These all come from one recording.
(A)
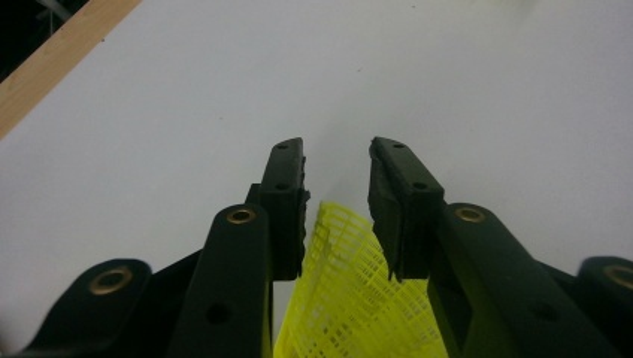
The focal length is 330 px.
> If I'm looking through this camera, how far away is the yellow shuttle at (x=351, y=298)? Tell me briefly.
Maybe 12.8 cm.
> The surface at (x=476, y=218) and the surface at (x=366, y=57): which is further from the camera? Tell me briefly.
My answer is the surface at (x=366, y=57).
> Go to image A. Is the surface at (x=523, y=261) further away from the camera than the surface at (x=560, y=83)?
nope
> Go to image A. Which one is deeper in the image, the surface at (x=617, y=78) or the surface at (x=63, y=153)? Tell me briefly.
It would be the surface at (x=63, y=153).
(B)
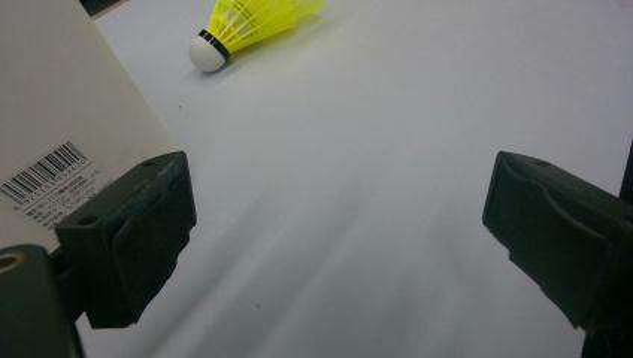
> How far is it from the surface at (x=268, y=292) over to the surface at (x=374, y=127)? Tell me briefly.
approx 10.2 cm
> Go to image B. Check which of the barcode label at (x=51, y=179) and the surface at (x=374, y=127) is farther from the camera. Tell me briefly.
The surface at (x=374, y=127) is further away.
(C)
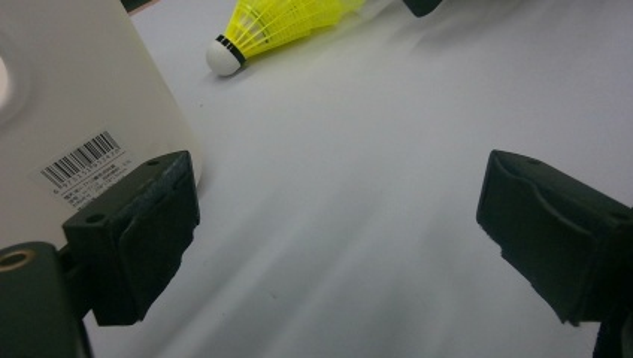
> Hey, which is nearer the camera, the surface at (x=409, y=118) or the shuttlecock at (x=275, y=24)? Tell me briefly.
The surface at (x=409, y=118).
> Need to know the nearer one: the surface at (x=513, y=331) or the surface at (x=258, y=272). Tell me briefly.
The surface at (x=513, y=331) is nearer the lens.
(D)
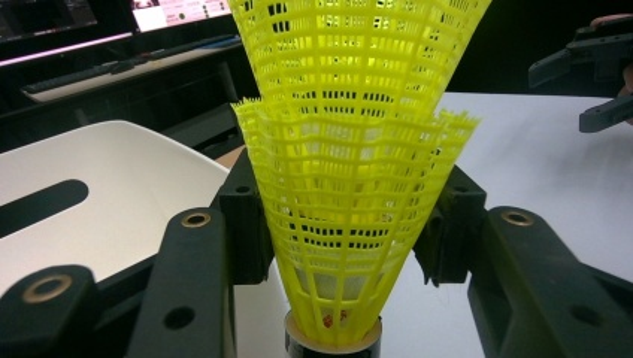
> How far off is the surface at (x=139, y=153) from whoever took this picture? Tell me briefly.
27.1 cm or so.
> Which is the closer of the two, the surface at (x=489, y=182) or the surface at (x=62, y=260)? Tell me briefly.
The surface at (x=62, y=260), I think.
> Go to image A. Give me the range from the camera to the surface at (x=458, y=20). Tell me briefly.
16.6 cm from the camera.
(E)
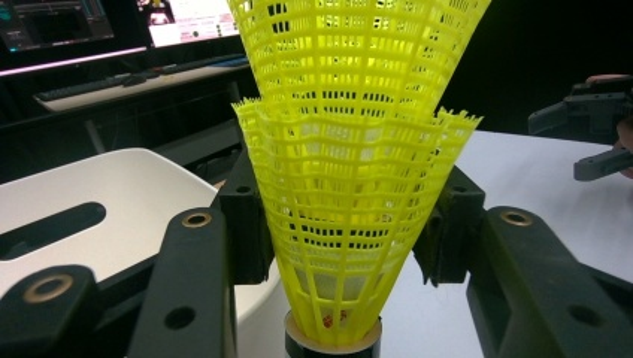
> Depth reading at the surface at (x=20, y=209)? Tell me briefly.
Looks like 26.0 cm.
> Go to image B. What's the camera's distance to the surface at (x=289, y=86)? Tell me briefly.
About 21.9 cm.
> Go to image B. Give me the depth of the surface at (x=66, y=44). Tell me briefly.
10.8 cm or so.
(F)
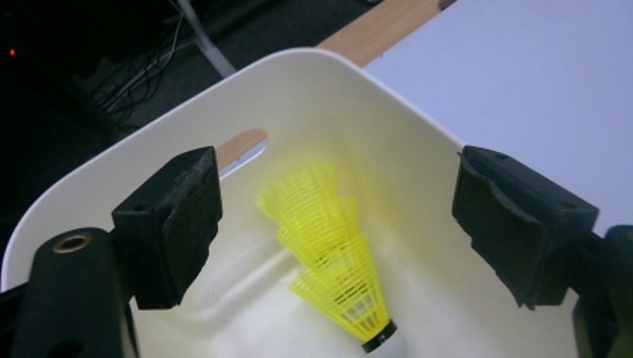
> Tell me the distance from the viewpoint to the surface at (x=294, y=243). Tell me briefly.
Around 23.0 cm.
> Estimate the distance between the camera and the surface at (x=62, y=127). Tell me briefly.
113.8 cm, roughly.
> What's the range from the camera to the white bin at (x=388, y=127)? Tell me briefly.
16.7 cm or so.
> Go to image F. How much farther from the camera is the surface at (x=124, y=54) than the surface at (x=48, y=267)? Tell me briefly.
I'd say 146.5 cm.
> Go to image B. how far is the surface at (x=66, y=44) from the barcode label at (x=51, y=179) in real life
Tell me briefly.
About 4.6 cm, straight-line.
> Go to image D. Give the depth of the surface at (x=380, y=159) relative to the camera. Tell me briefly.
The depth is 6.7 cm.
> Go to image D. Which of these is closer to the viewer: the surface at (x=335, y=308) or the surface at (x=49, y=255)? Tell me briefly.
The surface at (x=335, y=308) is in front.
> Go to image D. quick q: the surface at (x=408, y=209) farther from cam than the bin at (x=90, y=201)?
nope
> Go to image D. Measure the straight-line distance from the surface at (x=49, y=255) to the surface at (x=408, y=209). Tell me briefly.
roughly 32.5 cm
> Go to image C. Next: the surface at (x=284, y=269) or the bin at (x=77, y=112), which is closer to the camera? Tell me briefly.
The bin at (x=77, y=112) is nearer.
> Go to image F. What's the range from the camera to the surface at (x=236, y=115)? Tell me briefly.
Somewhere near 18.9 cm.
